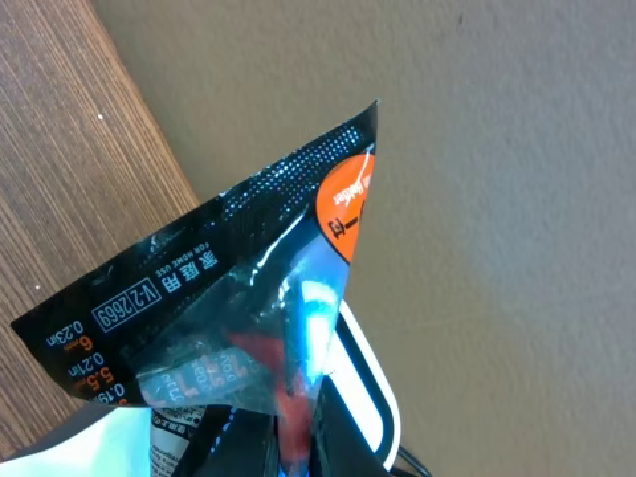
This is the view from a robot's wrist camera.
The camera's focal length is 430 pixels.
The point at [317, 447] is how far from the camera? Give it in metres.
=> 0.066 m.
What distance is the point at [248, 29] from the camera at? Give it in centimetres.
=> 21.7 cm.
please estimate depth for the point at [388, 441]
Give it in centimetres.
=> 18.1 cm.
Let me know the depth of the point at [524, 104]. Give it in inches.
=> 7.0 in.
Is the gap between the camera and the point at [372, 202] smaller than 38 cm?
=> Yes.
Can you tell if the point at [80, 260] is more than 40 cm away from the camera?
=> No.
